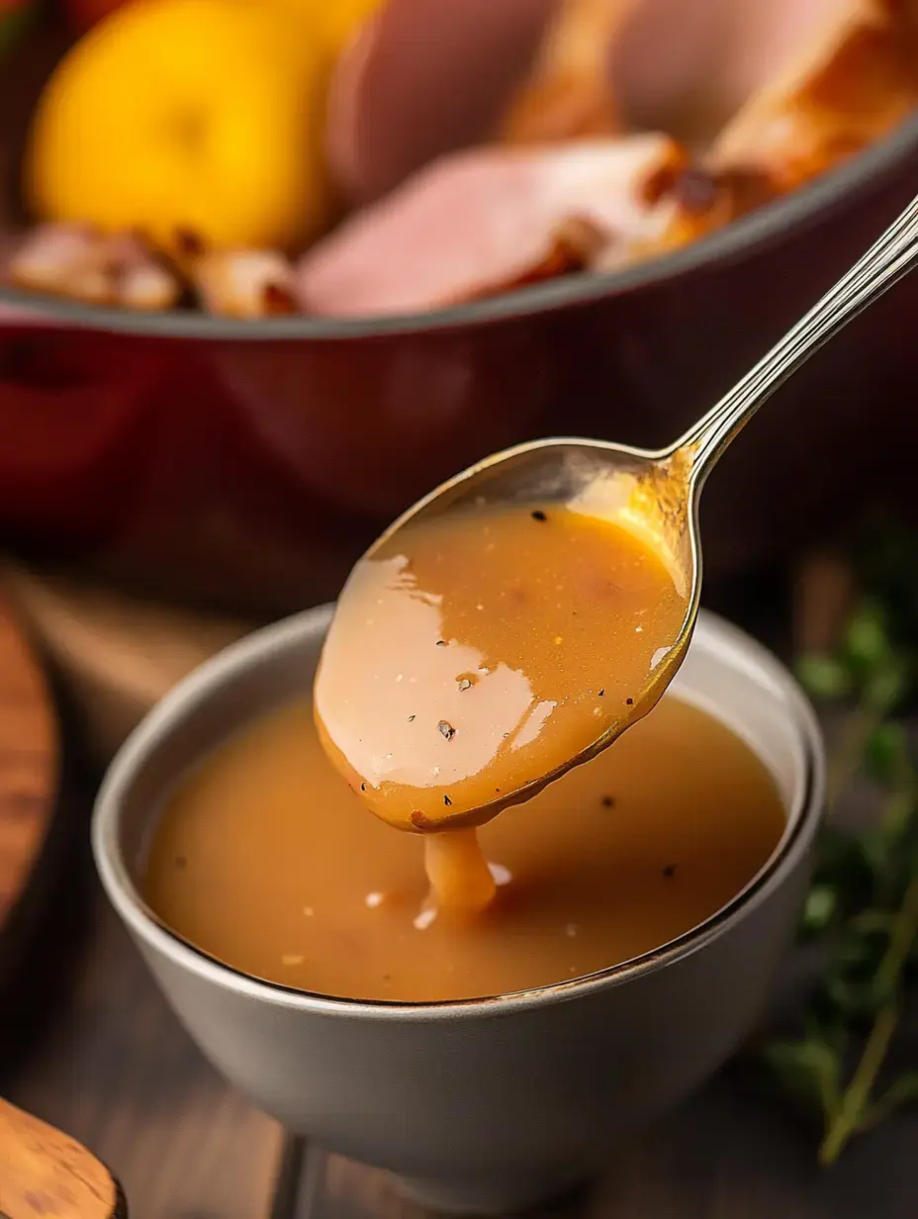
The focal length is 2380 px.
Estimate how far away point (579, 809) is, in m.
0.381
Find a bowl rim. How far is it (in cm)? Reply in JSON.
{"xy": [463, 1007], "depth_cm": 33.3}
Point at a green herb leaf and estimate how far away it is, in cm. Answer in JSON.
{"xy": [808, 1072], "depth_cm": 39.6}
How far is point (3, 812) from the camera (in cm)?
44.3
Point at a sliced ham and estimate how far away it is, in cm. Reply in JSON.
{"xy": [493, 224], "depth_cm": 48.5}
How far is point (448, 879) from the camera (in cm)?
36.1
